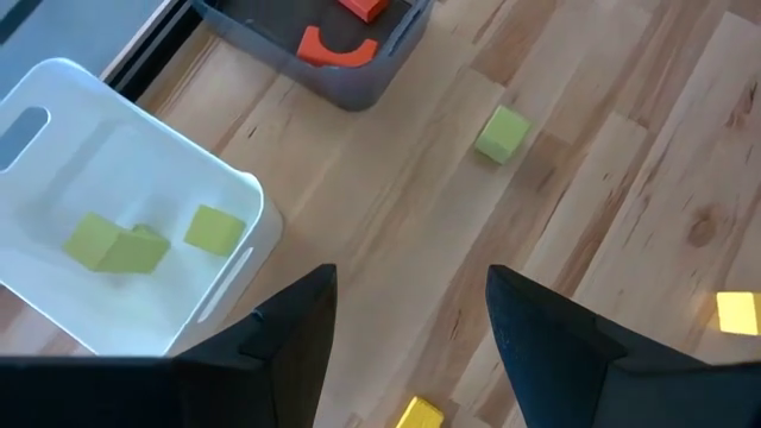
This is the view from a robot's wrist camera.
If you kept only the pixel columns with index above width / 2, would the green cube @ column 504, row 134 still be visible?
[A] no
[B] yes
[B]
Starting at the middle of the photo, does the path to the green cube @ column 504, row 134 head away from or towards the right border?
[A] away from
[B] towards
[B]
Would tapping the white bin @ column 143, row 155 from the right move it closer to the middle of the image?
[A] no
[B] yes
[A]
